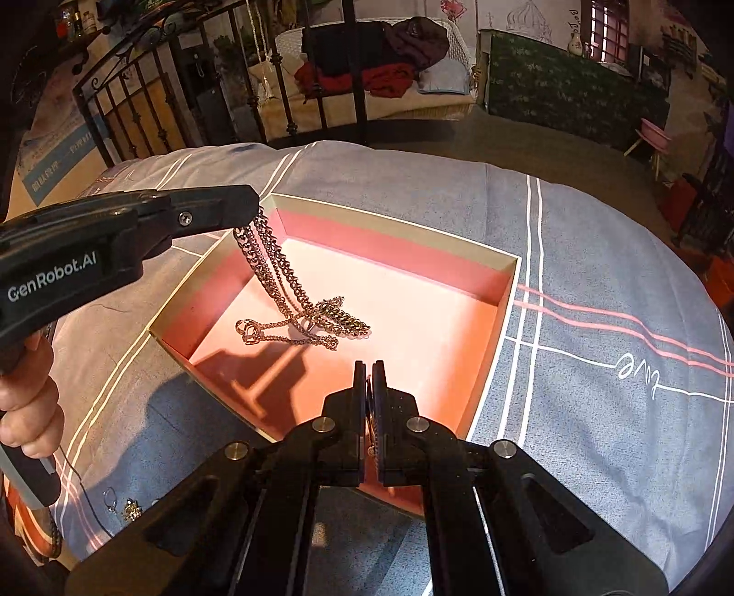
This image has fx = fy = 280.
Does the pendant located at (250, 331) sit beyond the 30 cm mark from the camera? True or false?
false
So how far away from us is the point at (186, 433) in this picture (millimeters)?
151 mm
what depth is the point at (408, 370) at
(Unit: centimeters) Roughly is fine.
17 cm
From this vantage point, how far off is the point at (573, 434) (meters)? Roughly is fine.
0.13 m
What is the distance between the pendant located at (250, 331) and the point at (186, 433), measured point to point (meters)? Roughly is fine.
0.09 m
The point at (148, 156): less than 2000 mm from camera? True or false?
true
